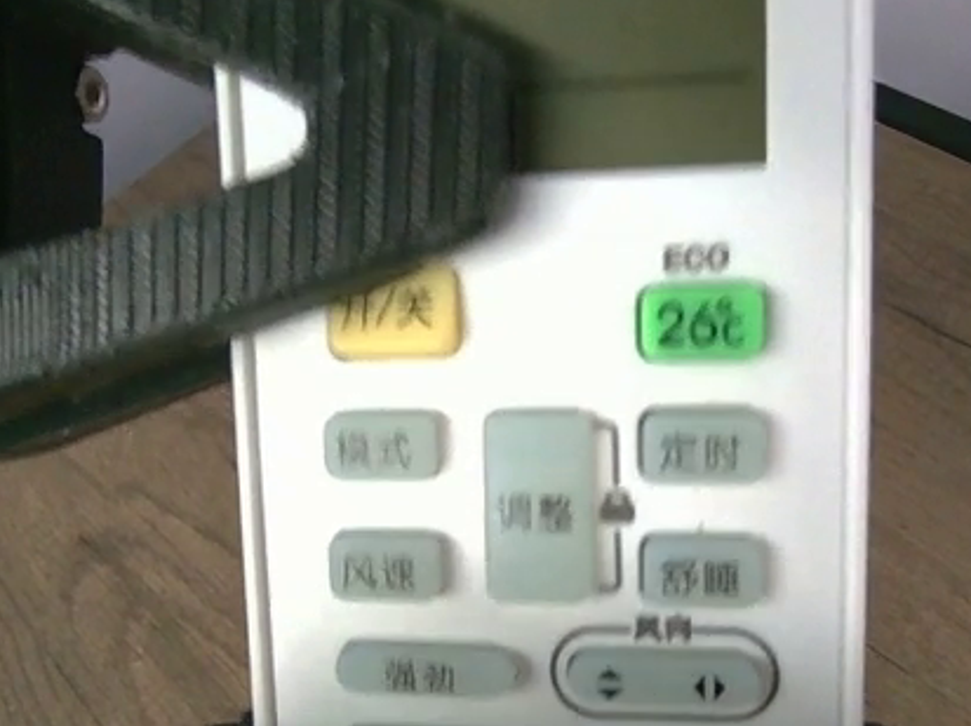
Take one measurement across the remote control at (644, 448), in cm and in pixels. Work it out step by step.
Real size ≈ 5.4 cm
Endpoints: (240, 448), (866, 448)
Apparent size = 866 − 240 = 626 px
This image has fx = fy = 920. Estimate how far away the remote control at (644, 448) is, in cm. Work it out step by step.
Depth = focal length × real size / apparent size = 920 × 5.4 / 626 = 7.9 cm
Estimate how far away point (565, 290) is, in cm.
7.6
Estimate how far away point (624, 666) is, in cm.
7.9
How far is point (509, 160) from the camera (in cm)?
7.4
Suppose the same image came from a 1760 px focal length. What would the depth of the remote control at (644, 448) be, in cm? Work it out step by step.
Depth = focal length × real size / apparent size = 1760 × 5.4 / 626 = 15.2 cm
